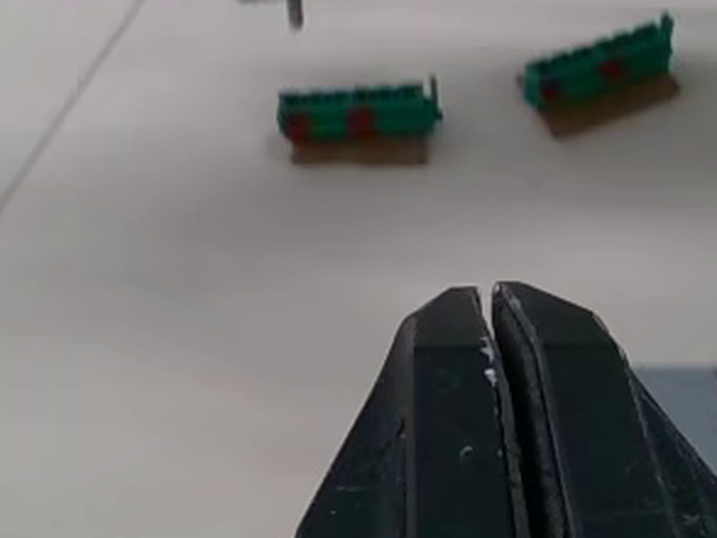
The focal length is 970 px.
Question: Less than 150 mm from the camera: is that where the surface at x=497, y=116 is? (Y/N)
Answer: N

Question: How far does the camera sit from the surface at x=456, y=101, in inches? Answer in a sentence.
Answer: Measured from the camera, the surface at x=456, y=101 is 11.0 in away.

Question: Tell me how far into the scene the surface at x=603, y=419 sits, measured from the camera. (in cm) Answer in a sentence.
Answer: From where the picture was taken, the surface at x=603, y=419 is about 6.8 cm away.

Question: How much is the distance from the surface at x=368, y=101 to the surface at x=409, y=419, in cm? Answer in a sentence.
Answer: The distance separating the surface at x=368, y=101 and the surface at x=409, y=419 is roughly 20.0 cm.

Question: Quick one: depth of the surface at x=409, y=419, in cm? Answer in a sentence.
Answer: The surface at x=409, y=419 lies at roughly 7.0 cm from the camera.

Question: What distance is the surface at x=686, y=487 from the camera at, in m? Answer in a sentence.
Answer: The surface at x=686, y=487 has a depth from the camera of 0.066 m.

